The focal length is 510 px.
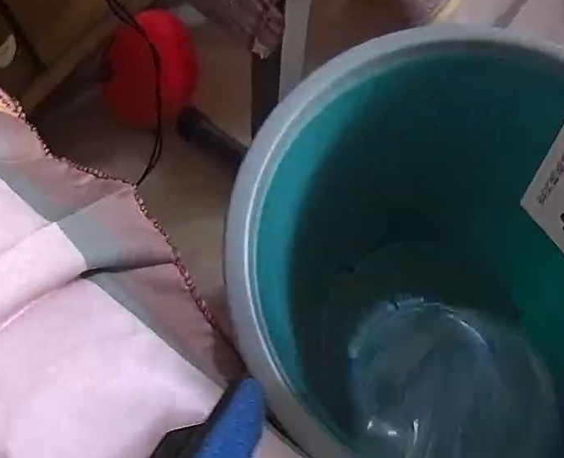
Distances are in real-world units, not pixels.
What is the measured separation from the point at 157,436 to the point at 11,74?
599mm

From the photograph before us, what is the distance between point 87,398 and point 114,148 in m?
0.652

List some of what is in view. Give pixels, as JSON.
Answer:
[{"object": "clear plastic water bottle", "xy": [444, 380]}]

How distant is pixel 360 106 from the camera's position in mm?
239

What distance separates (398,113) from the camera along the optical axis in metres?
0.259

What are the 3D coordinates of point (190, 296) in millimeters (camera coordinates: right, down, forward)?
(-35, 24, 186)

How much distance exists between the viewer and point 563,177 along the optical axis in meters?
0.147

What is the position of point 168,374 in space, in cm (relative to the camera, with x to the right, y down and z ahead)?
(-3.3, 3.9, 13.5)

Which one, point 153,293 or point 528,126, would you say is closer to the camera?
point 153,293

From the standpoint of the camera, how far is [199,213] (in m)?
0.676

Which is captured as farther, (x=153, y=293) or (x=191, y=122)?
(x=191, y=122)

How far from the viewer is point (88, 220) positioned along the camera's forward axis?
154 millimetres

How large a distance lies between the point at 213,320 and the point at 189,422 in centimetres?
6.7

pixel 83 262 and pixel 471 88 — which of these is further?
pixel 471 88

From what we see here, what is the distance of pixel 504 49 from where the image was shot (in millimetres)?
225

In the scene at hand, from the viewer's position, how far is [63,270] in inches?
5.47

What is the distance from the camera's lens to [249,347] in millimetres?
184
